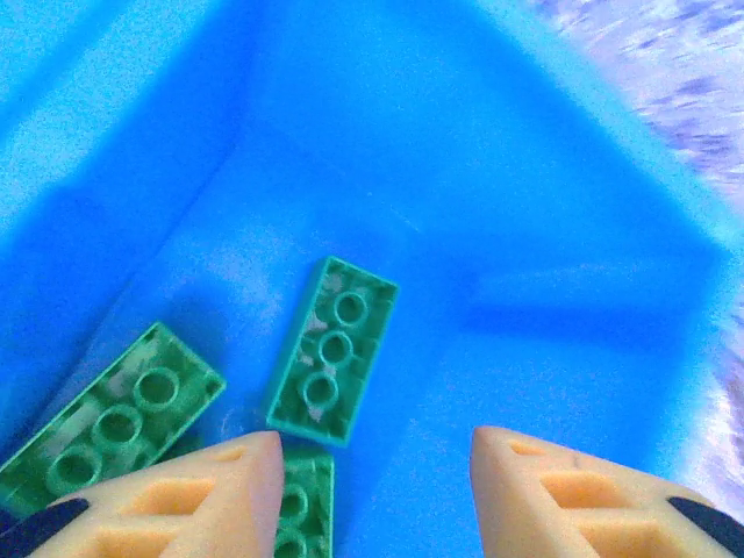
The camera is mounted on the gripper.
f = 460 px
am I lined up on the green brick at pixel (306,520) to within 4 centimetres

No.

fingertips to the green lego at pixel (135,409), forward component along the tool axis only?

4.2 centimetres.

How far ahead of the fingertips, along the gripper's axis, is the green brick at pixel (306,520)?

4.1 centimetres.

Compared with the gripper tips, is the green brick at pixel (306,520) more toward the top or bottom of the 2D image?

Bottom.

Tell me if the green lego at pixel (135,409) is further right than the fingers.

No.

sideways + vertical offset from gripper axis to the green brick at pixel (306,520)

2.5 centimetres to the left / 7.6 centimetres down.

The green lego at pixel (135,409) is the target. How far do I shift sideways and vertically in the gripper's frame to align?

7.6 centimetres to the left / 2.6 centimetres down.

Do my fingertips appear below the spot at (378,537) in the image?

No.

